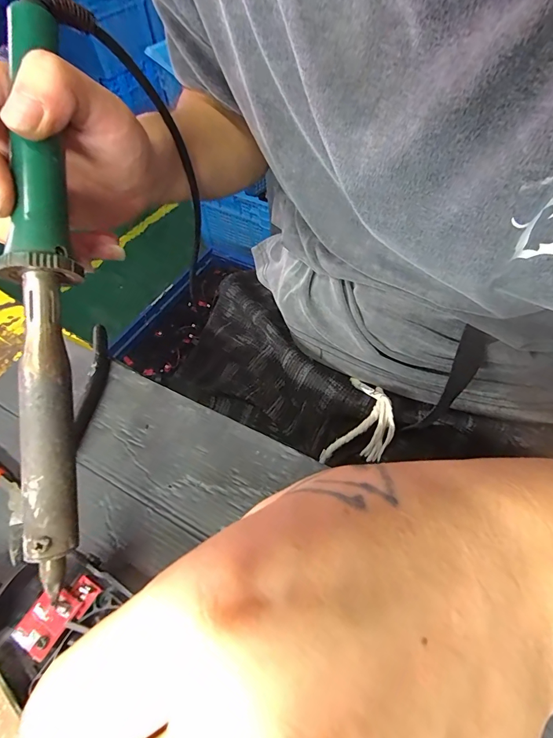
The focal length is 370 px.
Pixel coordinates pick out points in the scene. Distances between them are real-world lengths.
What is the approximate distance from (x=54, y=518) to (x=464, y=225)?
24.6 centimetres

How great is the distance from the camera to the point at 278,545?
0.264 feet

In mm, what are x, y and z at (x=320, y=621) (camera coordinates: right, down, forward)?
(8, 47, 71)

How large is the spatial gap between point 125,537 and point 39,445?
0.276 ft

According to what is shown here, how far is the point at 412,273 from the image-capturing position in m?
0.285

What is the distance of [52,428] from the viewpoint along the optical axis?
0.517 feet

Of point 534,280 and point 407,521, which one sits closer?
point 407,521

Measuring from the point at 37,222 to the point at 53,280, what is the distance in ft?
0.081

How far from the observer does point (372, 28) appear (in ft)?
0.567

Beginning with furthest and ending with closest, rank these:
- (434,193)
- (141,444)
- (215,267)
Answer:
1. (215,267)
2. (141,444)
3. (434,193)

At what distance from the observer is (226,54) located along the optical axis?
24.9 cm

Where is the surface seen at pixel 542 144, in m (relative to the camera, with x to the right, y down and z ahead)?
(0.112, -0.094, 0.150)

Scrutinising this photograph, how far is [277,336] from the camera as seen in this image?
356 millimetres

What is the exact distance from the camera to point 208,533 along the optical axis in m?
0.206

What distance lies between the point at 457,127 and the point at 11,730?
32.2 centimetres

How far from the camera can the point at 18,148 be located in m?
0.161

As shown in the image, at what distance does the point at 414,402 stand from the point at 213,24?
32.2 cm

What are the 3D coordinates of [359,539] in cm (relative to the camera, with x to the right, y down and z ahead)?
(1.8, 3.8, 8.3)

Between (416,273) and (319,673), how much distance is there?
0.273 meters

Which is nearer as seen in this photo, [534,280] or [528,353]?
[534,280]

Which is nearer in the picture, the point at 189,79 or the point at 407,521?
the point at 407,521

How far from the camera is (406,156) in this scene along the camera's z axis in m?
0.188

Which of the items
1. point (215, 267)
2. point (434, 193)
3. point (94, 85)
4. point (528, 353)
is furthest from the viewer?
point (215, 267)
